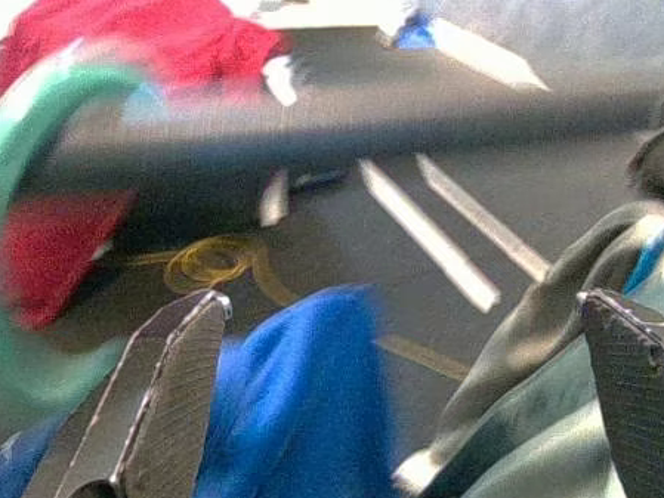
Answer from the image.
How far away does point (638, 322) sit from the point where this was shot (metres)? Digits only.
0.091
distance camera point (639, 436)
Measure in metres. Digits only.
0.088
Give the 3D distance separating point (139, 9) and point (96, 472). Measure in metres. Digits only.
1.277
Point (96, 472) is how far from the camera (metres)? Digits only.
0.069
Quick one: point (178, 442) or point (255, 30), which is farther out from the camera?
point (255, 30)
Quick one: depth of point (167, 371) (metres)? Digits only.
0.084
